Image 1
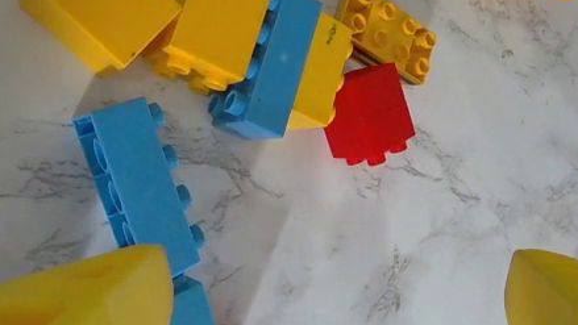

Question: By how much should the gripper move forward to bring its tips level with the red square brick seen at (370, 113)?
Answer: 14.1 cm

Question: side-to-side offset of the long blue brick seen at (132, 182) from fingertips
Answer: 7.0 cm left

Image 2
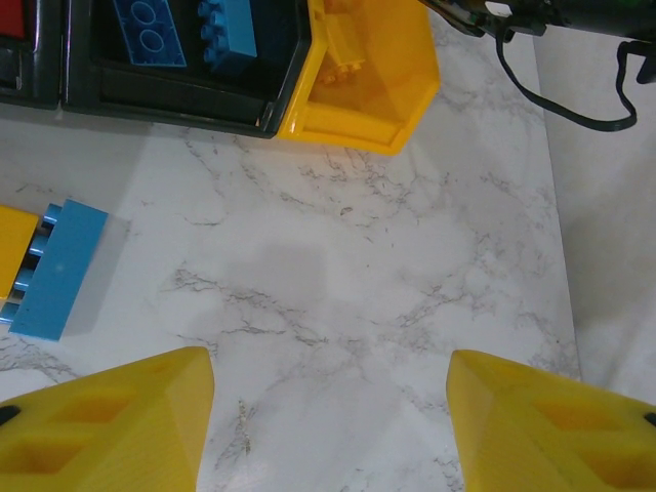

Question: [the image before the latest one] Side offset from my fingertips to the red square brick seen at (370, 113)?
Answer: 1.3 cm right

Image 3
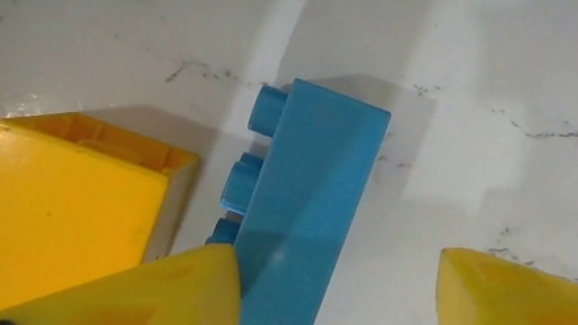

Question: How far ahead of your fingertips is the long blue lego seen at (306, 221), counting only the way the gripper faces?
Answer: 0.5 cm

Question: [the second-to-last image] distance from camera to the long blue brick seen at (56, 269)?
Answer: 18.1 cm

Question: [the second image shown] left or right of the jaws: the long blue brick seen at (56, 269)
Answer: left

